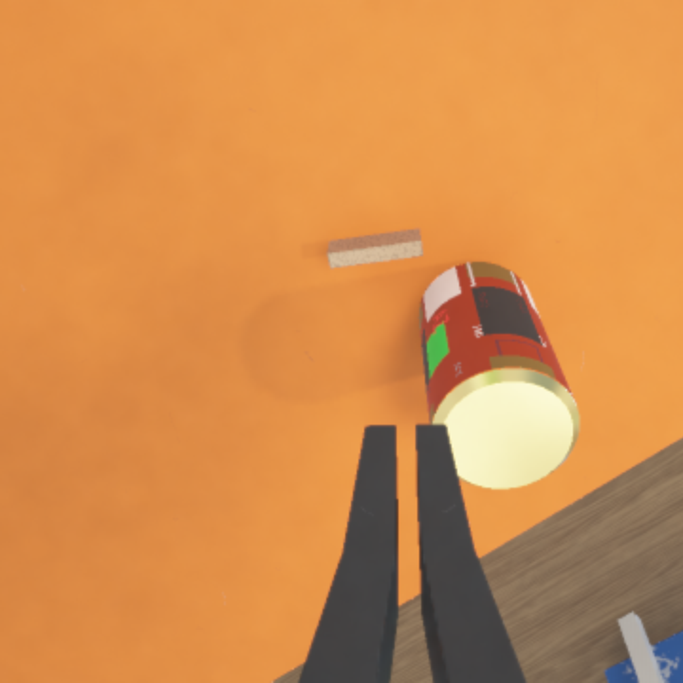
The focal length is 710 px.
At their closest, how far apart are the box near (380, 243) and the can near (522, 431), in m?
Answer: 0.020
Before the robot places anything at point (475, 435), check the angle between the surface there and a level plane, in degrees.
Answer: 0
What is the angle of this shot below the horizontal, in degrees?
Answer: 60
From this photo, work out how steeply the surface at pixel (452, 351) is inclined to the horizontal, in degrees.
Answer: 90
